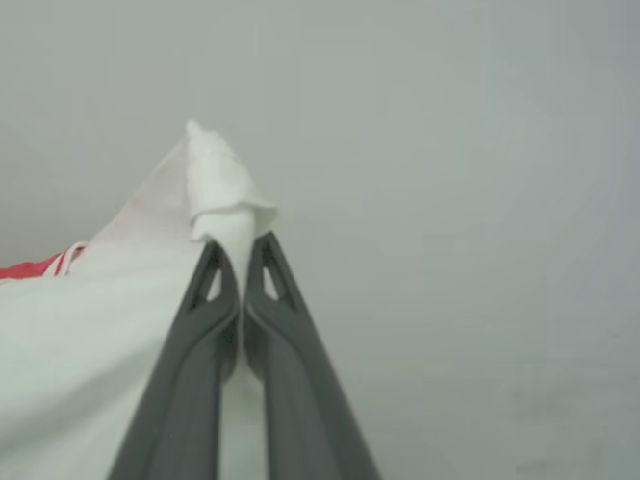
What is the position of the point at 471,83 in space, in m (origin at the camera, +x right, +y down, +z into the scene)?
(0.119, -0.126, 0.392)

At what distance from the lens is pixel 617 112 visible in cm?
39.9

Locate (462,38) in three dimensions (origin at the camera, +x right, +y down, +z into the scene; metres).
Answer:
(0.110, -0.159, 0.382)

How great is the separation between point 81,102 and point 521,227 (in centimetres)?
38.6

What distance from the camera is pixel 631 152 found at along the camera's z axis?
0.402 m

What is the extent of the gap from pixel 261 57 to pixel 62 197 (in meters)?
0.225

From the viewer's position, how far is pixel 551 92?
395 millimetres

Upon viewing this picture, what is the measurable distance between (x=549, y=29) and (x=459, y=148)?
0.109 m

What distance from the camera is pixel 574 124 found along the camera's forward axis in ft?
1.315

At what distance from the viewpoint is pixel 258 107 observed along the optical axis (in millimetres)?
391

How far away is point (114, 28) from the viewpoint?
349mm

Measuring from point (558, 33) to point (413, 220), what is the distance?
0.181 metres

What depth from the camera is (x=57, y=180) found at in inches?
15.64

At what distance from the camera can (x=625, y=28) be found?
38.3 centimetres

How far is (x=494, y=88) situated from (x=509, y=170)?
0.067 metres

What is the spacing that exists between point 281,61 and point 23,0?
0.707 ft

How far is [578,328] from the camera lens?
43.9 centimetres

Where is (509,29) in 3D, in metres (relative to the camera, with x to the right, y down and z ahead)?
(0.145, -0.164, 0.381)
